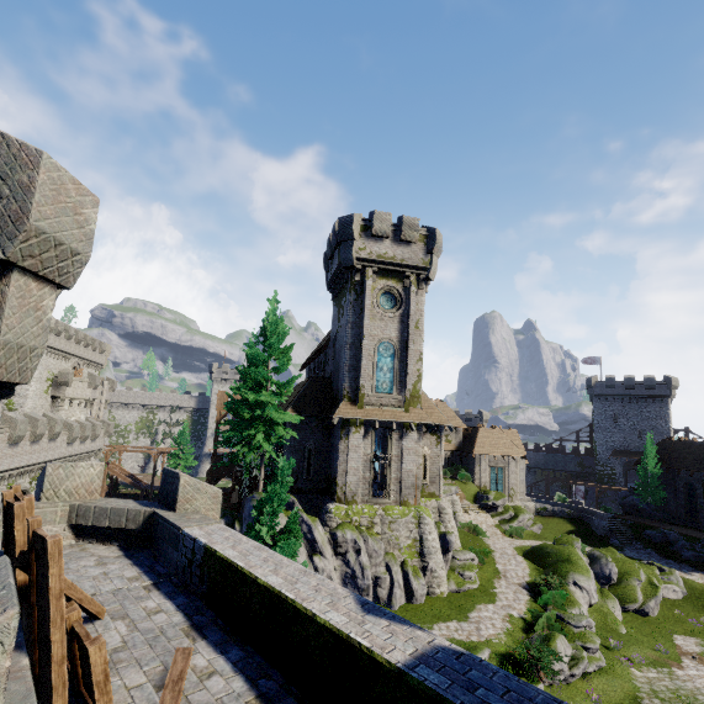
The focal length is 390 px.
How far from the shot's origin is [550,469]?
69.4 m

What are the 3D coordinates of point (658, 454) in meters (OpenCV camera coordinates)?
(36.88, 12.39, 48.74)

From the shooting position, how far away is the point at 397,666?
4253 millimetres

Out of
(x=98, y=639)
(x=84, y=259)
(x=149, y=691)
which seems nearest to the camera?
(x=98, y=639)

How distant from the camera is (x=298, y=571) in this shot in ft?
21.9

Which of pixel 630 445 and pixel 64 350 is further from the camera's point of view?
pixel 630 445

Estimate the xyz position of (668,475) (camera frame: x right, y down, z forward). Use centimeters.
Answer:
(3657, 1432, 4681)

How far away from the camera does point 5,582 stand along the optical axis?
124 inches

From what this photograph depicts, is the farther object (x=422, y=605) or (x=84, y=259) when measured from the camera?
(x=422, y=605)

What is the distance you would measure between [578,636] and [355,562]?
1280cm

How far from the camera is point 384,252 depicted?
2879cm

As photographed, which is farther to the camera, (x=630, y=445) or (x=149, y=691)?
(x=630, y=445)

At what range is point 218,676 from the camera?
5.36m

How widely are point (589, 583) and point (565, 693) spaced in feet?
33.5

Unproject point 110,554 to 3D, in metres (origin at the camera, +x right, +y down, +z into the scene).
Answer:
(-6.00, 5.02, 9.46)

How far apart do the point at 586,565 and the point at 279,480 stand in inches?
1061

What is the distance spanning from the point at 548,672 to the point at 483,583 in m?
9.21

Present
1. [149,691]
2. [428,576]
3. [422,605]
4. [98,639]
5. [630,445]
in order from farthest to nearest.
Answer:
[630,445] > [428,576] > [422,605] > [149,691] > [98,639]

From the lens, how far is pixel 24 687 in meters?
3.41

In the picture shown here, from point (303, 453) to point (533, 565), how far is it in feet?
64.5

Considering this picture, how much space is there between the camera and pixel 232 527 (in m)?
28.9

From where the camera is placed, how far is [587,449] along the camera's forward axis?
68577 mm

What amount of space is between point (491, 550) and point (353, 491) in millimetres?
15247
